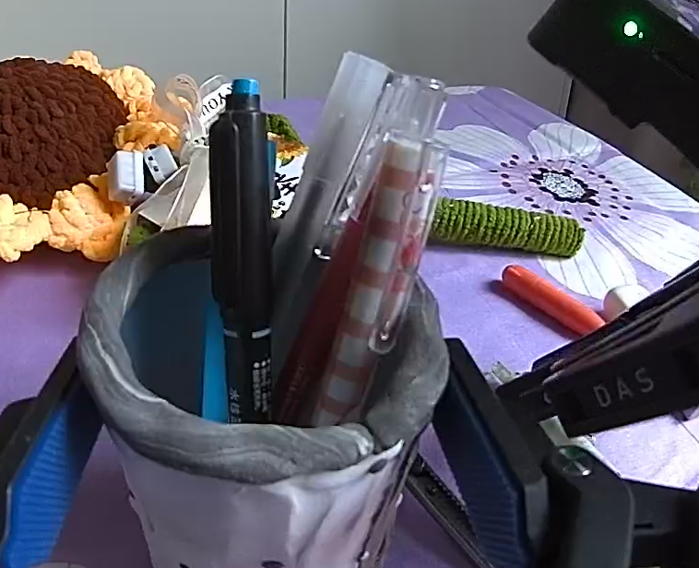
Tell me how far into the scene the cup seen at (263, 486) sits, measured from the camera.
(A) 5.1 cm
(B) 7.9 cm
B
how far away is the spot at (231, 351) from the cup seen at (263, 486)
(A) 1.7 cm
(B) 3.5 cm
B
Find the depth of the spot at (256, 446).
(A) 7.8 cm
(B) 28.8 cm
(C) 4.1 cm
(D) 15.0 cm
A
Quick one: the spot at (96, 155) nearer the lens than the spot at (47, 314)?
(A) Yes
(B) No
B
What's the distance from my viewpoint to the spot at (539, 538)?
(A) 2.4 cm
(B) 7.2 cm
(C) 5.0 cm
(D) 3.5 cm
B
